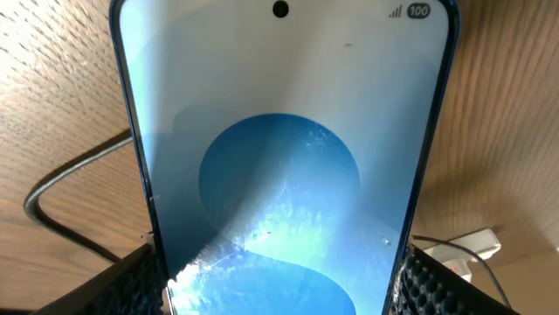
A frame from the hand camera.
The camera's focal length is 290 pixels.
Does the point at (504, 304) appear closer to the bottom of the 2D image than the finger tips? Yes.
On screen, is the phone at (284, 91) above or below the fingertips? The phone at (284, 91) appears above the fingertips in the shot.
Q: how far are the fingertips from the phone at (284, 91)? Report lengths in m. That's about 0.058 meters.
